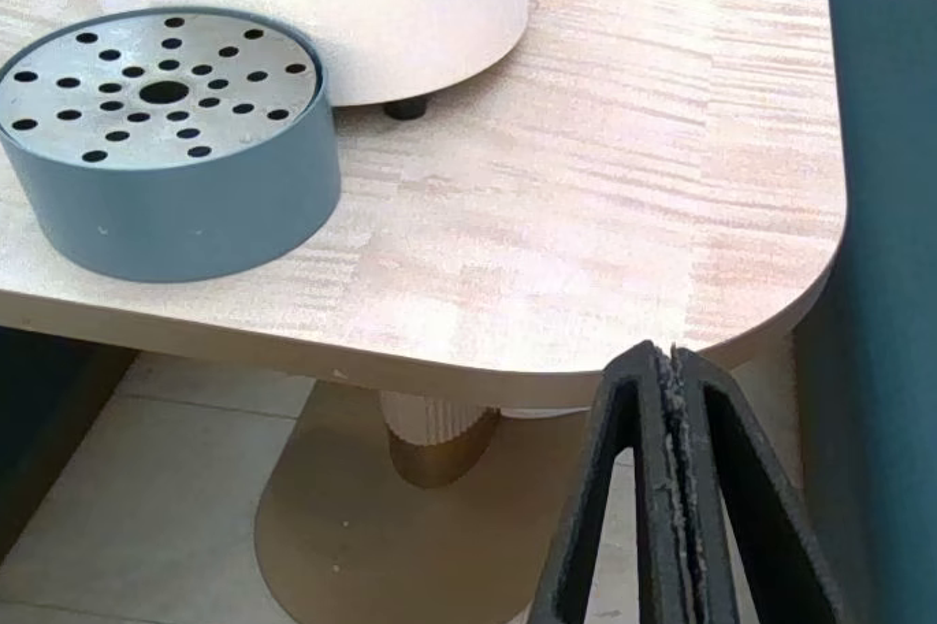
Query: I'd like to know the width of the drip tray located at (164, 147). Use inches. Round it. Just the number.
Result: 4
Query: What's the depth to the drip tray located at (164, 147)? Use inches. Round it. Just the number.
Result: 12
